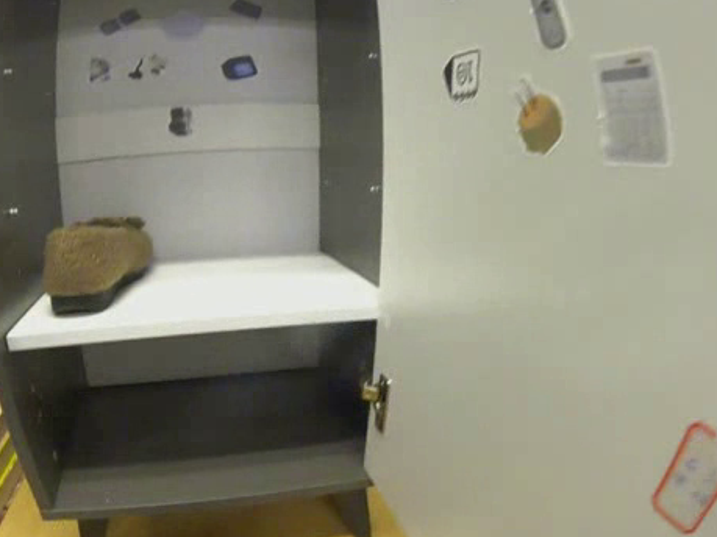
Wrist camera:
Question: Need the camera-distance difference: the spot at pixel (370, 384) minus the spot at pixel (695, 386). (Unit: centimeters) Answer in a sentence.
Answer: The additional distance from the camera to the spot at pixel (370, 384), beyond the spot at pixel (695, 386), is 29.7 cm.

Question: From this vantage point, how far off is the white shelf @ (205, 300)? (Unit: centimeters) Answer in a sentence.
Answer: Seen from the camera, the white shelf @ (205, 300) lies at a depth of 44.6 cm.

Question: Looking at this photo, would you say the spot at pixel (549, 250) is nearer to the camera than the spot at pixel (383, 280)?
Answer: yes

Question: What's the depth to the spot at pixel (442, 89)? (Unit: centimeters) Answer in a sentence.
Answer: Looking through the camera, the spot at pixel (442, 89) is about 33.0 cm away.

